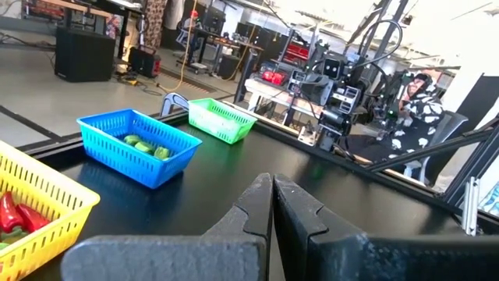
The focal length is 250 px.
Question: So how far away from us is the blue basket @ (153, 172) in this picture?
Answer: 14 inches

Question: How broad is the blue basket @ (153, 172)?
Answer: 6 inches

Question: distance from the yellow basket @ (44, 190) to the blue basket @ (153, 172)?
Answer: 5 inches

Question: Could you estimate how far the yellow basket @ (44, 190) is from the camera?
Answer: 10 inches

